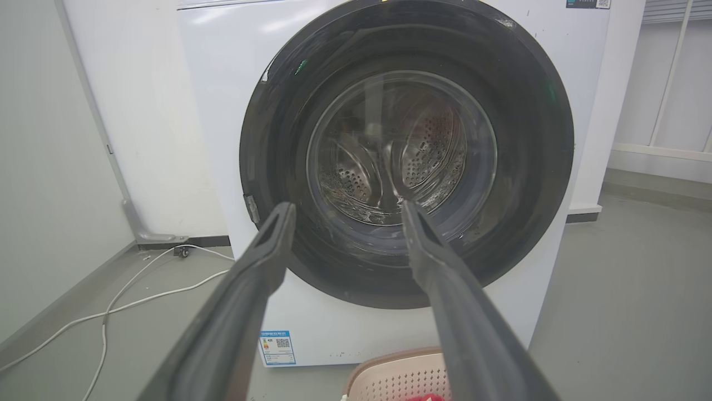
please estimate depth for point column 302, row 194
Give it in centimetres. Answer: The depth is 45.4cm.
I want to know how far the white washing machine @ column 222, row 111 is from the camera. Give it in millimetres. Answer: 406mm or so.
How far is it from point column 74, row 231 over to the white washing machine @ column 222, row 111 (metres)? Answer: Roughly 0.915m in a straight line.
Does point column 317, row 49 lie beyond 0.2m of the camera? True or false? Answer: True
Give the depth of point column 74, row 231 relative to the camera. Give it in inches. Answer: It's roughly 34.3in from the lens.
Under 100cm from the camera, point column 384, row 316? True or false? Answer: True
